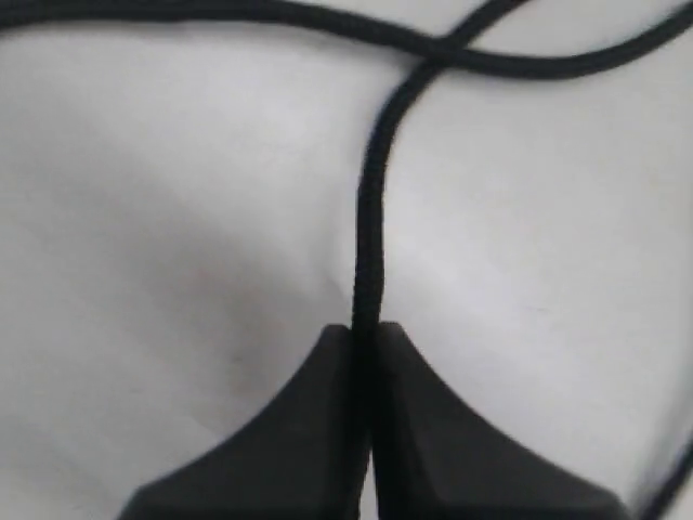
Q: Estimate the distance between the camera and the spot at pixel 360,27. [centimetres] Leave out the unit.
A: 15.2
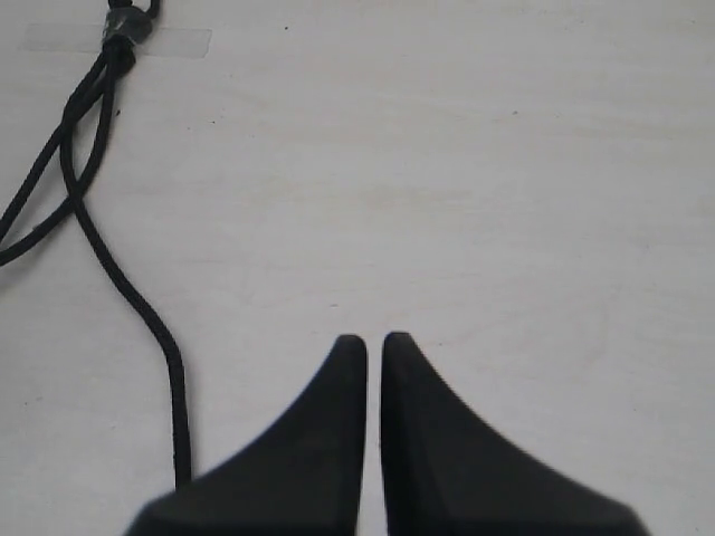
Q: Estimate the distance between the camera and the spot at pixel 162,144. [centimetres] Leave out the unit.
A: 36.0
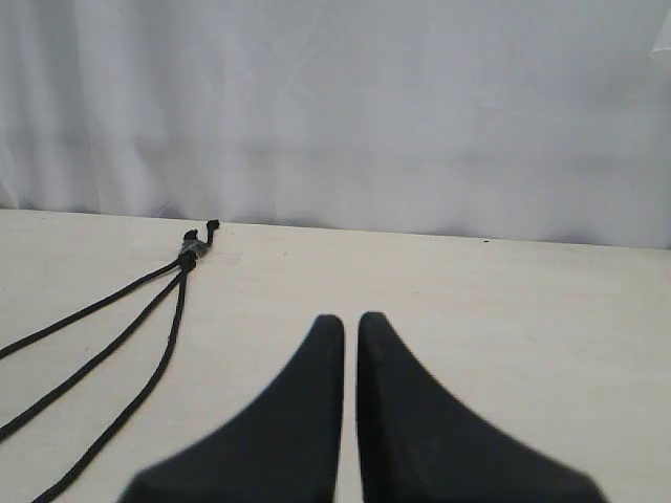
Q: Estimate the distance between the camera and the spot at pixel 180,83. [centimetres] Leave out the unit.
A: 69.7
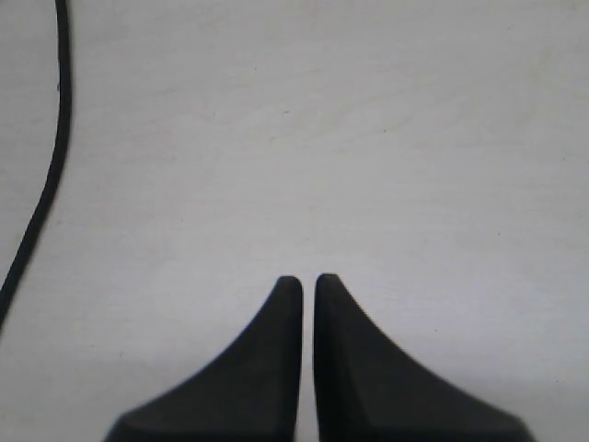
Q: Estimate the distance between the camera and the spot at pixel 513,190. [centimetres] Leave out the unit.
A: 23.9
